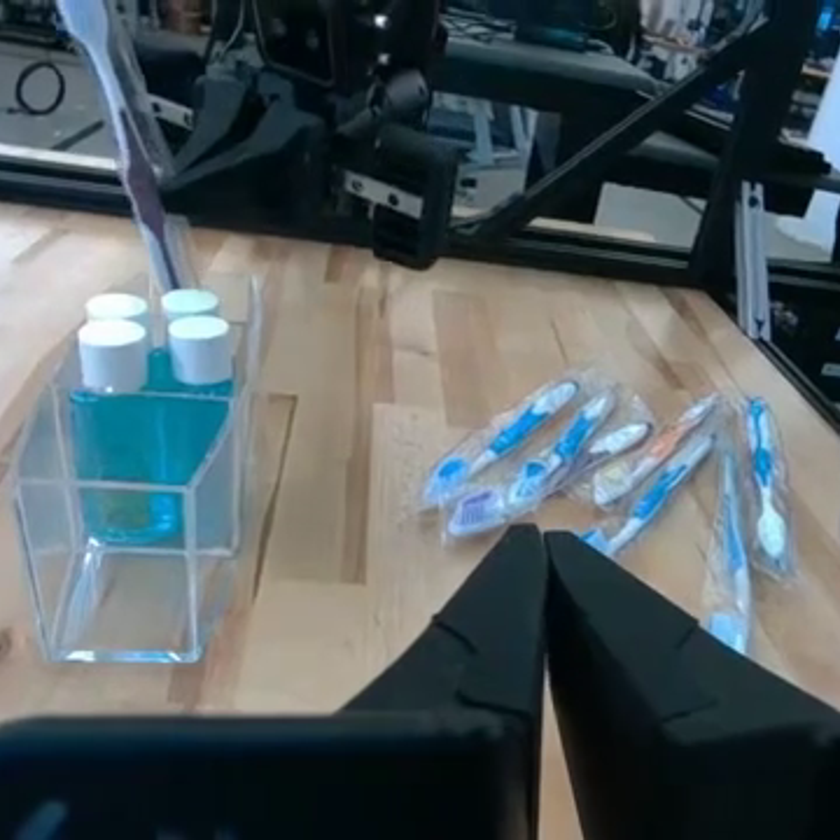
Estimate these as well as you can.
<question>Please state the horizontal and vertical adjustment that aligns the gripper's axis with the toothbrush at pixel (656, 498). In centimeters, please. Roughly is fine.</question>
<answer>right: 8 cm, down: 11 cm</answer>
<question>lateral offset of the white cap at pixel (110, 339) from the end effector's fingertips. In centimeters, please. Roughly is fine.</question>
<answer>left: 13 cm</answer>
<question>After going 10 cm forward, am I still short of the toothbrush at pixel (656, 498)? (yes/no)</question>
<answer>yes</answer>
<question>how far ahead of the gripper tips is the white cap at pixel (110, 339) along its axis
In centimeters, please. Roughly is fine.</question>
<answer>about 14 cm</answer>
